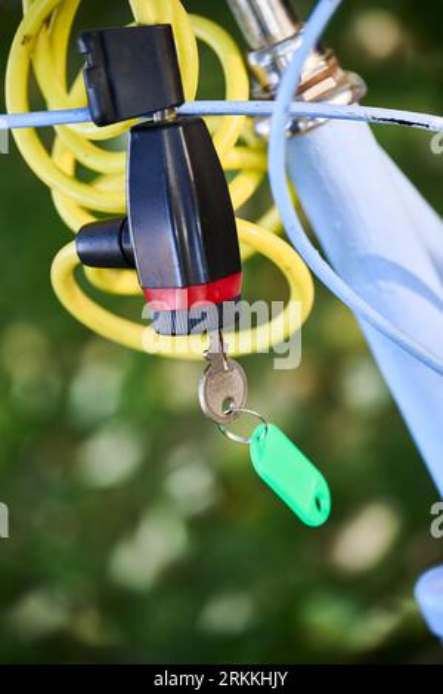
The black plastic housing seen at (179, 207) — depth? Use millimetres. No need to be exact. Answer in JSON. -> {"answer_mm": 614}
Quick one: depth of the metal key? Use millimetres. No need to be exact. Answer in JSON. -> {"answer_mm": 670}
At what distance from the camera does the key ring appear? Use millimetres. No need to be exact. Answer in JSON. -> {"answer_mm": 701}
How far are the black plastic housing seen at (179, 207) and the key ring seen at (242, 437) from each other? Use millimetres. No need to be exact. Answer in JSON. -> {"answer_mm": 132}
